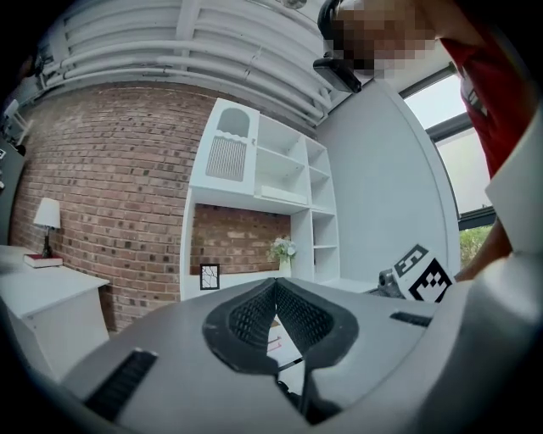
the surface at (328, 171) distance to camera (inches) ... 42.6
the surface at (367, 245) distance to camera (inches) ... 40.1
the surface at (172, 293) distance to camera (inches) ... 23.6
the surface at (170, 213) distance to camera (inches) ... 27.1
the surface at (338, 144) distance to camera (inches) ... 53.7
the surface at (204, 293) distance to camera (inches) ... 24.4
